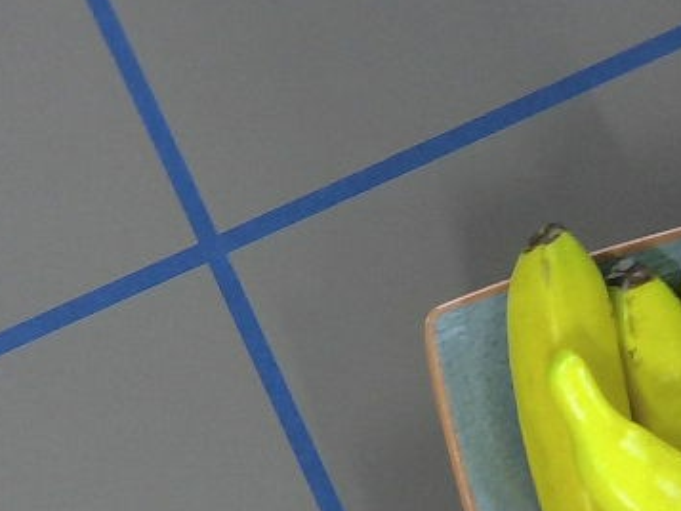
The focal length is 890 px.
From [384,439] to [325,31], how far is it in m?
0.197

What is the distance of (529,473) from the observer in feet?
1.158

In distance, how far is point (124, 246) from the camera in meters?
0.420

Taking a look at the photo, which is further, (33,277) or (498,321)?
(33,277)

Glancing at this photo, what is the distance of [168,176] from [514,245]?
6.58 inches

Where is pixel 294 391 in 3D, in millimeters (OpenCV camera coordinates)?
(-21, 64, 413)

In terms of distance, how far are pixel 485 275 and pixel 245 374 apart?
0.402 ft

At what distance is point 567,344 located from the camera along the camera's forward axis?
1.072 feet

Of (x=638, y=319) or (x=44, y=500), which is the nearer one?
(x=638, y=319)

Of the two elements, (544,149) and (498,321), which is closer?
(498,321)

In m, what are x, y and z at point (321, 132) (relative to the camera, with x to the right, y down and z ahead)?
(-0.009, -0.059, 0.425)

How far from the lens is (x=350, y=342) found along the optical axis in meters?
0.415

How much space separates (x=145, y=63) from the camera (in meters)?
0.428

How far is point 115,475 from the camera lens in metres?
0.409

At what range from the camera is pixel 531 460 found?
1.139ft

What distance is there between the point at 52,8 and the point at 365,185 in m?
0.175

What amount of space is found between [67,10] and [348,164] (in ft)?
0.510

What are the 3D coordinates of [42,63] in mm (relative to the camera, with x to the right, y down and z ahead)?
(-144, -92, 428)

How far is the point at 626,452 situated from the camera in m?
0.309

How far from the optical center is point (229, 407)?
1.352 feet
